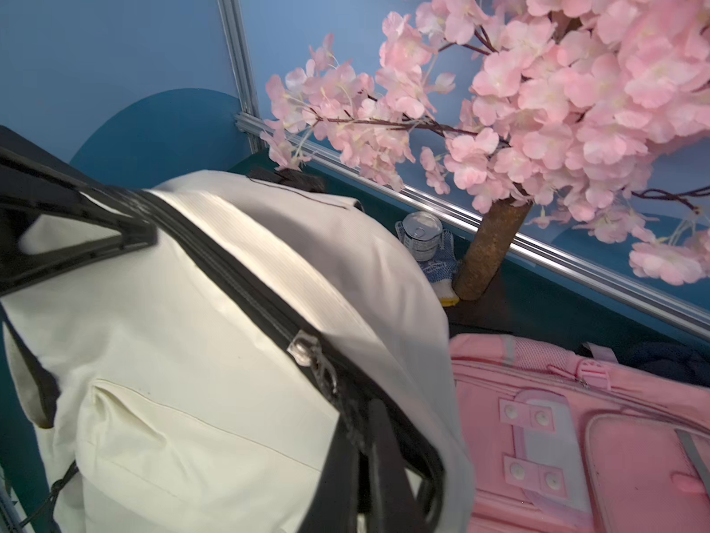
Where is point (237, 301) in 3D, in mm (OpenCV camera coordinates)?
(-44, 12, 111)

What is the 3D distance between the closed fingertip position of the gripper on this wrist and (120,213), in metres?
0.150

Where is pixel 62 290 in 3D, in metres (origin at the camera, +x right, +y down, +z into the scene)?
(-0.168, 0.013, 0.167)

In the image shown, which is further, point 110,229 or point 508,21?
point 508,21

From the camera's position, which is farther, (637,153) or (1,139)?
(637,153)

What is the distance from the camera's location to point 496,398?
16.01 inches

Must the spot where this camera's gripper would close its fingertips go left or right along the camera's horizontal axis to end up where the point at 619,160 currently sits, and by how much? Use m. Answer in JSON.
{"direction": "right", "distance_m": 0.215}

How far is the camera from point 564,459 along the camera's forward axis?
0.350m

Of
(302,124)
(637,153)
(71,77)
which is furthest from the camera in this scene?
(71,77)

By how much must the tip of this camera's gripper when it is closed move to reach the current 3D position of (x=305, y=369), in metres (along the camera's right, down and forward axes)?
(-0.015, -0.016, 0.003)

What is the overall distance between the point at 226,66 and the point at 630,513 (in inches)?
39.63

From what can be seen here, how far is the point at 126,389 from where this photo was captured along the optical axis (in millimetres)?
187

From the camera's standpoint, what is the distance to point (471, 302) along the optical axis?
0.578 m

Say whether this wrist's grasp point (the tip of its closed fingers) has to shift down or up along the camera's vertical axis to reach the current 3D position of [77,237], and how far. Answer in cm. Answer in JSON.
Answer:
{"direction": "up", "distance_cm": 6.1}

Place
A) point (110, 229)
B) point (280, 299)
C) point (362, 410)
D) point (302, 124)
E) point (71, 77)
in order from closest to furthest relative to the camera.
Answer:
point (362, 410) < point (280, 299) < point (110, 229) < point (302, 124) < point (71, 77)

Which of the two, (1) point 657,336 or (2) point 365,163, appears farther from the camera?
(1) point 657,336

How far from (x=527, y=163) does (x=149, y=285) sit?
324mm

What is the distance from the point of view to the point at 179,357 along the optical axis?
169 millimetres

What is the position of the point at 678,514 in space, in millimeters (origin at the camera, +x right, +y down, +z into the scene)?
(317, 227, 309)

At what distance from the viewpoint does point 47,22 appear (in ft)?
1.465

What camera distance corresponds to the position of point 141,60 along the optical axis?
0.571m

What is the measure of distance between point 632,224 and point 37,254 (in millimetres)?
514

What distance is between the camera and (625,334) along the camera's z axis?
550 mm

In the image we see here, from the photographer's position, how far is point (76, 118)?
525 millimetres

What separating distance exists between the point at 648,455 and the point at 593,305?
30.8 centimetres

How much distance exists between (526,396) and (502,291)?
24.1cm

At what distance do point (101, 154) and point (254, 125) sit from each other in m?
0.357
